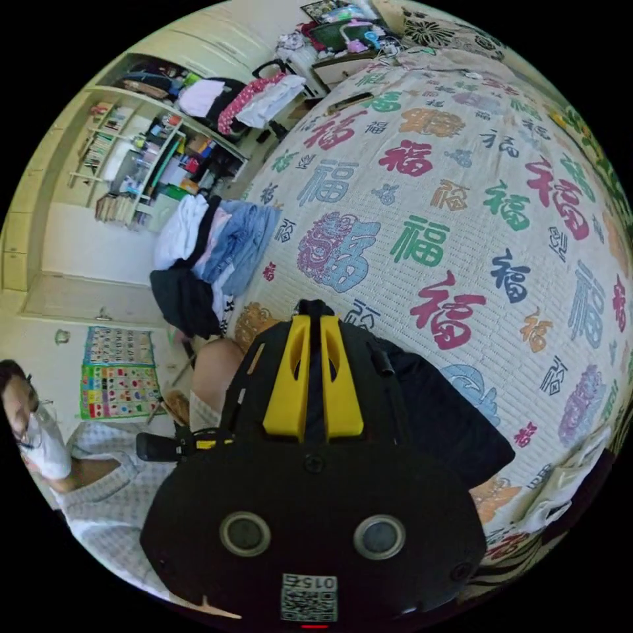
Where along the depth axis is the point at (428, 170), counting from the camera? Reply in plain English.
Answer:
26.1 centimetres or so.
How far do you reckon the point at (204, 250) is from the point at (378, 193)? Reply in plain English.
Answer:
About 43.5 centimetres apart.
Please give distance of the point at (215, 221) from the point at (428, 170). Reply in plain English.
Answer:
About 50.9 centimetres, straight-line.
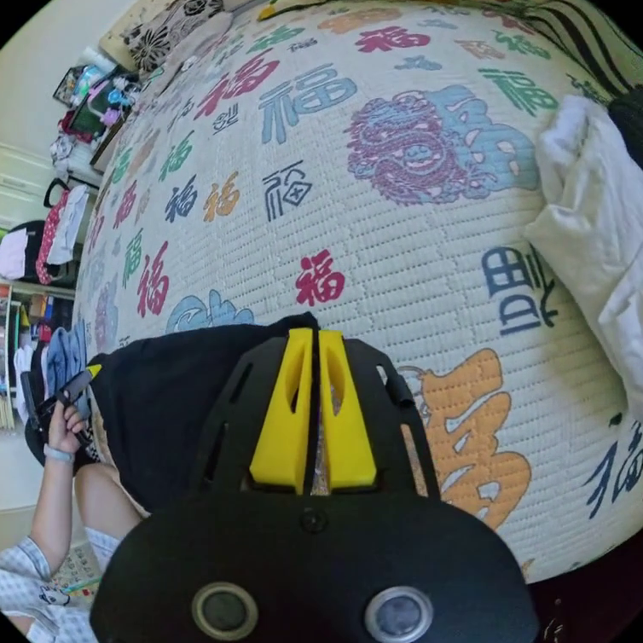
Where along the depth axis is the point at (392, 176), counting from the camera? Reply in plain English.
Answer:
18.1 centimetres or so.
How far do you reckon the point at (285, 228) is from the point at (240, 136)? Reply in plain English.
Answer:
About 19.5 centimetres apart.
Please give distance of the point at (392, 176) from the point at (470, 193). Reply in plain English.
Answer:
About 6.6 centimetres, straight-line.
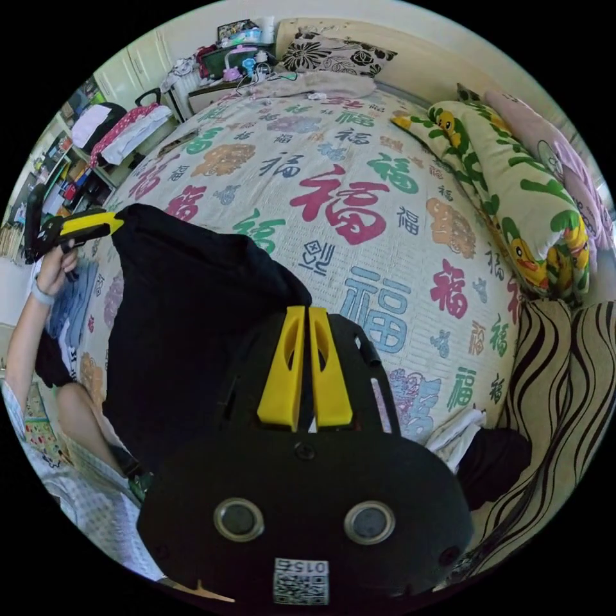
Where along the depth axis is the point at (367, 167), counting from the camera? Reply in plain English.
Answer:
36.0 centimetres or so.
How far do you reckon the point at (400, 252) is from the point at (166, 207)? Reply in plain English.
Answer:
About 57.5 centimetres apart.
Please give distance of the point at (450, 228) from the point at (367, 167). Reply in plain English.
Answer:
About 26.4 centimetres, straight-line.
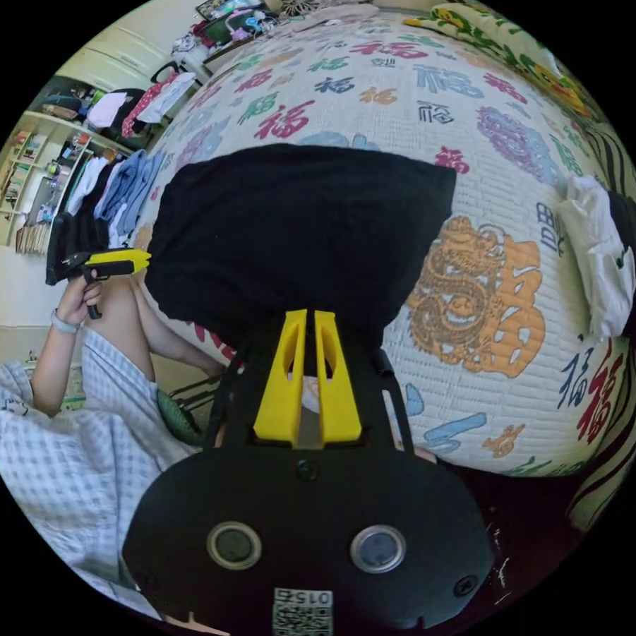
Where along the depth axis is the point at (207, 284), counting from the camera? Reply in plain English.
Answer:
24.3 centimetres or so.
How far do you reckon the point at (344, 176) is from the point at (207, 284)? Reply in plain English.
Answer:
About 21.9 centimetres apart.
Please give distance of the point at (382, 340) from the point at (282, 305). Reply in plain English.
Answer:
About 11.2 centimetres, straight-line.
